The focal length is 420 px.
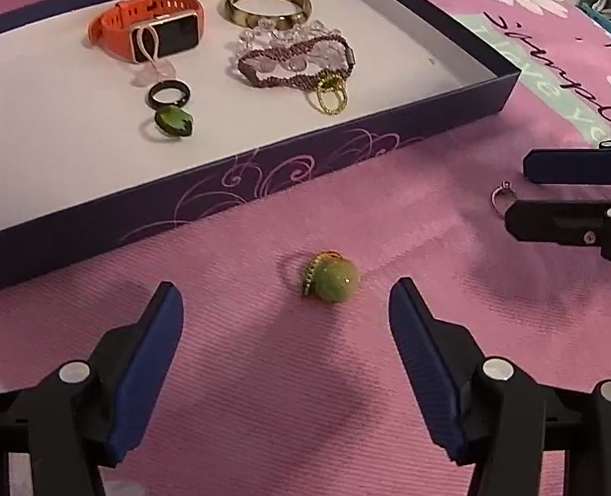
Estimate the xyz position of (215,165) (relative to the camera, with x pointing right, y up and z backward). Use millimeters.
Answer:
(-31, 28, -141)

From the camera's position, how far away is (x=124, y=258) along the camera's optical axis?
149 millimetres

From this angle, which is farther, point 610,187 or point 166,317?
point 610,187

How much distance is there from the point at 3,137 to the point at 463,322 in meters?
0.228

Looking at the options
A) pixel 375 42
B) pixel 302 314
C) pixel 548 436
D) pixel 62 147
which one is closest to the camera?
pixel 548 436

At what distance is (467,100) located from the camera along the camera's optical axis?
198mm

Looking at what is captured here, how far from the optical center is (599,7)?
62.2 cm

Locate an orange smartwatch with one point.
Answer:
[151,30]

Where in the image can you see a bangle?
[268, 6]

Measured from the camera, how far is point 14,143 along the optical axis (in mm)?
167

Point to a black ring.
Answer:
[169,95]

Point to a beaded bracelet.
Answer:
[292,61]

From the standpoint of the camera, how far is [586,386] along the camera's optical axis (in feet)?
0.462

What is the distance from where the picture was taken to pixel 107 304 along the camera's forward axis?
0.453 feet

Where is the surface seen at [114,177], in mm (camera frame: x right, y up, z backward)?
(-82, 29, -167)

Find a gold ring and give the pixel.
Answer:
(331, 99)

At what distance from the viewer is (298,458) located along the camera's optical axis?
121 mm

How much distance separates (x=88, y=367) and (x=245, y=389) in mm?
64

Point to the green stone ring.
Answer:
(331, 277)

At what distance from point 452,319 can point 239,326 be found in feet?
0.260

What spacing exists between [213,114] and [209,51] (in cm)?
5.9

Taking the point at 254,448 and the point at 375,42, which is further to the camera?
the point at 375,42

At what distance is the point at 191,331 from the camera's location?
0.456ft
